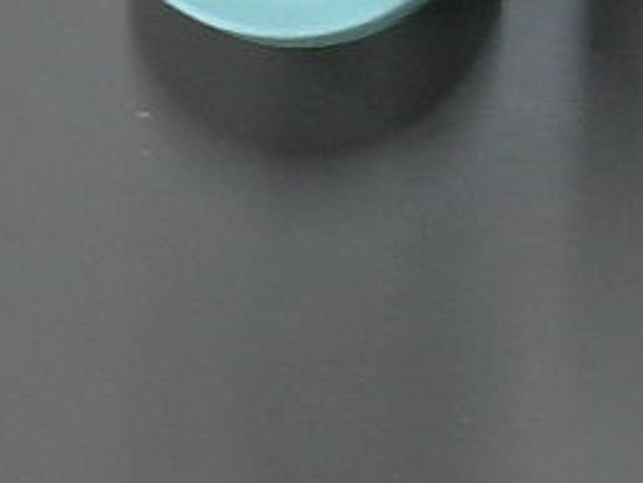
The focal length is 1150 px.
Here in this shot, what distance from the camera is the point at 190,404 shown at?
1.335 feet

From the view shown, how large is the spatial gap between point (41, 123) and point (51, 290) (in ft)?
0.20

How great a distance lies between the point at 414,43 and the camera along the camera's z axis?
411 mm

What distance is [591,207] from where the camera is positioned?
15.39 inches

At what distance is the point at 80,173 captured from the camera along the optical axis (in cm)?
42.8

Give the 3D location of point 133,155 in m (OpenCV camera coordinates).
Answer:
(-0.068, -0.031, 0.425)

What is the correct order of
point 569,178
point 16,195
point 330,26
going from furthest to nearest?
point 16,195 > point 569,178 > point 330,26

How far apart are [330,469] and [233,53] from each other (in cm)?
15.3

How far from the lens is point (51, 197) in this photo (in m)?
0.43

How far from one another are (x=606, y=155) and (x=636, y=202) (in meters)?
0.02

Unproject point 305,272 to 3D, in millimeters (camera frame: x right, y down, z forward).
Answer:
(-6, 11, 406)

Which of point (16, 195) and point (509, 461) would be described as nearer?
point (509, 461)

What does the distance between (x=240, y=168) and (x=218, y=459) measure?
0.341ft

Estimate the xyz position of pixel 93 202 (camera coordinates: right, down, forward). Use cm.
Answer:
(-8.2, -1.4, 42.6)

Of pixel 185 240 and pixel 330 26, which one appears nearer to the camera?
pixel 330 26

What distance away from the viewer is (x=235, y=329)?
408mm

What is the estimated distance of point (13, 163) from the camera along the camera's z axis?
434 millimetres

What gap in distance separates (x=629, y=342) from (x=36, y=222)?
0.22 meters

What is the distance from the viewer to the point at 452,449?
387 millimetres

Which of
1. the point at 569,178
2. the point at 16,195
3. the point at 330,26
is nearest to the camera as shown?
the point at 330,26

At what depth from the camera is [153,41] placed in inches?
16.94

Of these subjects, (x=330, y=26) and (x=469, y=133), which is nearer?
(x=330, y=26)

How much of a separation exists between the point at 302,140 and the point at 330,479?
0.393ft
